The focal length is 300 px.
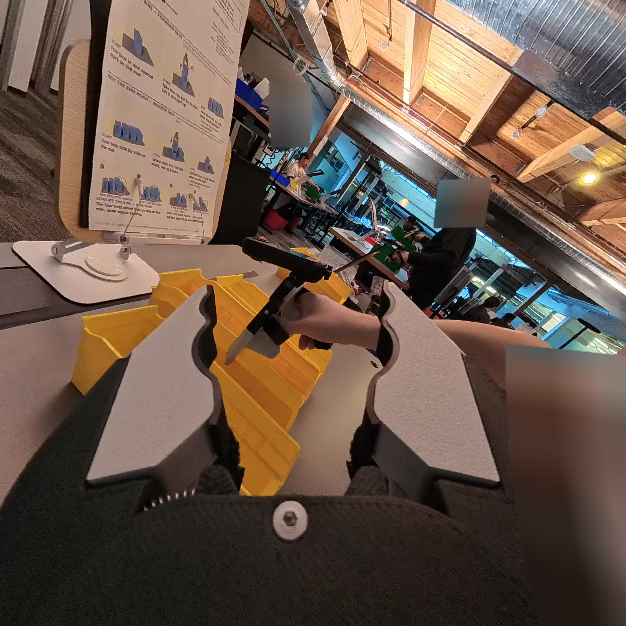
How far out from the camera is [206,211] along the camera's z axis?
61.0cm

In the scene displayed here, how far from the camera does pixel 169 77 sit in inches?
16.86

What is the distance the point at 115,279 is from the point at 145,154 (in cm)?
24.5

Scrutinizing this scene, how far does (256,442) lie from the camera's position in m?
0.393

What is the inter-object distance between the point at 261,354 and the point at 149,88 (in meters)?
0.401

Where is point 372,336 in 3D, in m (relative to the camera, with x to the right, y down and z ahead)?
(0.079, 0.031, 0.416)

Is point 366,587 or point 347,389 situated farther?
point 347,389

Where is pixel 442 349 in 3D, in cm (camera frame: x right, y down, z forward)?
(3.9, 1.1, 9.4)

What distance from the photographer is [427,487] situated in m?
0.063

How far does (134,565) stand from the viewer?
0.146 feet

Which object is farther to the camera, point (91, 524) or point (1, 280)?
point (1, 280)

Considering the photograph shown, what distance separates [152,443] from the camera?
6.5 centimetres

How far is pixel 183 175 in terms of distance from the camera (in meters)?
0.517

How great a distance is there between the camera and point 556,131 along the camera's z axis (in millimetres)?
4275

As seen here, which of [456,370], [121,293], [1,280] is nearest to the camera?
[456,370]

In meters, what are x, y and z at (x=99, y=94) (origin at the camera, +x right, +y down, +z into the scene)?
(-0.255, -0.260, 0.344)

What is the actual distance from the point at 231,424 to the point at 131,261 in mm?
459

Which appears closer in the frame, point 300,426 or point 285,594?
point 285,594

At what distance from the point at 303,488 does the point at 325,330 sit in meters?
0.251

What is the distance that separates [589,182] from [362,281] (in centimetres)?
447.1

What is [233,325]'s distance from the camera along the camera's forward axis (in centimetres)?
52.6

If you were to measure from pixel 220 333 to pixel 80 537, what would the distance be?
409 millimetres

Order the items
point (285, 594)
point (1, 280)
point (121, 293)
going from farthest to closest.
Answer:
point (121, 293), point (1, 280), point (285, 594)
